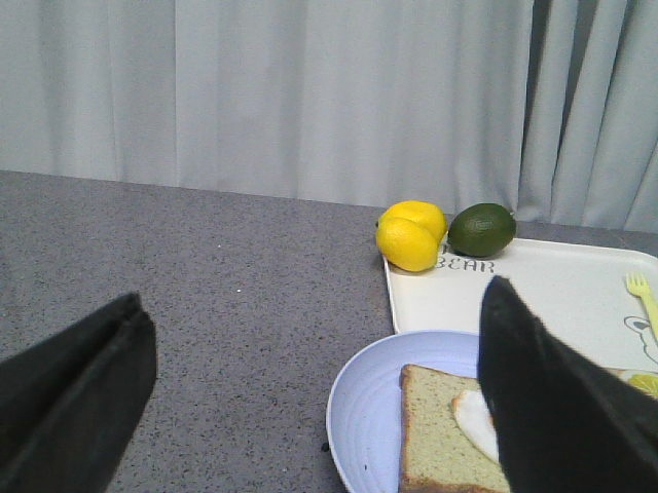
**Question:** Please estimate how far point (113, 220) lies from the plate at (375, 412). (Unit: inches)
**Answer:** 17.2 inches

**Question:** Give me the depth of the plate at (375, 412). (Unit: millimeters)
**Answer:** 385 millimeters

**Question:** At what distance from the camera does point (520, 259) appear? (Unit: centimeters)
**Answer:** 66.7 centimeters

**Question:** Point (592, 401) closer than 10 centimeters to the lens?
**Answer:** yes

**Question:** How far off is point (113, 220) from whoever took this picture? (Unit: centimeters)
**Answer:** 65.2 centimeters

